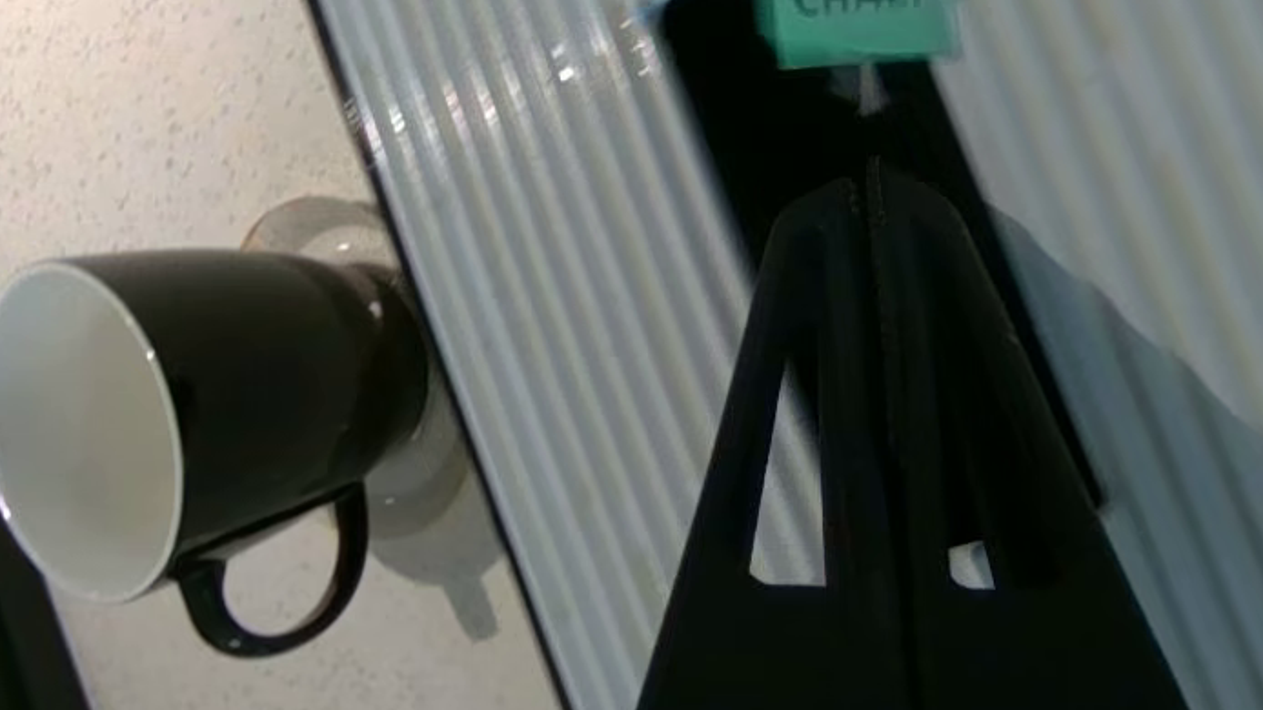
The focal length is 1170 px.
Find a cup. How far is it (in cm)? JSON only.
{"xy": [193, 375], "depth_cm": 28.7}
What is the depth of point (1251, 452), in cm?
10.6
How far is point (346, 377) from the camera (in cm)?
33.3
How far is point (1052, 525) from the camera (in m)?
0.084
